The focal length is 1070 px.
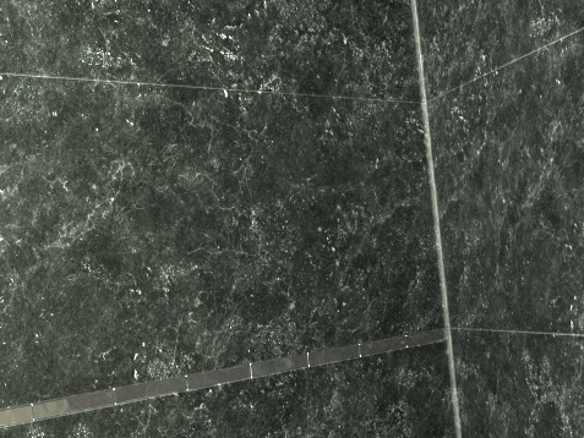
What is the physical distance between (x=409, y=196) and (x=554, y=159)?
23.5 inches

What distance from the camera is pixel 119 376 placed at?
2.00 meters

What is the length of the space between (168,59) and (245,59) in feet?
0.60

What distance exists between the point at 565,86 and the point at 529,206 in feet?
0.94

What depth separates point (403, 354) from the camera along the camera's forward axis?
2.47 m

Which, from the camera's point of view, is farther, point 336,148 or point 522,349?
point 336,148

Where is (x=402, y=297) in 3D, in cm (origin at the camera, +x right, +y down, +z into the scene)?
(25, 18, 248)

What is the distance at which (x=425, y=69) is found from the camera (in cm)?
258

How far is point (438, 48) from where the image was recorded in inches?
97.9

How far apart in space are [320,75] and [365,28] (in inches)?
7.6

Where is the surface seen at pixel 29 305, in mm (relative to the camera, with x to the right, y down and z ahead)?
(-422, 145, 1916)

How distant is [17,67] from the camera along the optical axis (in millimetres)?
1950

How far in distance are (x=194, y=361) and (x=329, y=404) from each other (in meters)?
0.35

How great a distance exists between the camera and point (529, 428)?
2.18 meters

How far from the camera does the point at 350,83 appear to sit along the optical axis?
8.03ft

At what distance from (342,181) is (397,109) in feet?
0.86

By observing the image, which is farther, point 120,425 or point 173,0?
point 173,0

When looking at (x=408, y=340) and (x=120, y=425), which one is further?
(x=408, y=340)

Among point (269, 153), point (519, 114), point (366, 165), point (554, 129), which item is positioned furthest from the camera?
point (366, 165)

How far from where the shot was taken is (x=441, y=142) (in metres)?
2.52

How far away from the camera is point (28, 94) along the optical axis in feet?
6.42

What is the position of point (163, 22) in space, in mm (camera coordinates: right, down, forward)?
(-233, -371, 2145)

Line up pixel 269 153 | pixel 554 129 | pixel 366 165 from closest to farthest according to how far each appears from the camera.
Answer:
pixel 554 129
pixel 269 153
pixel 366 165
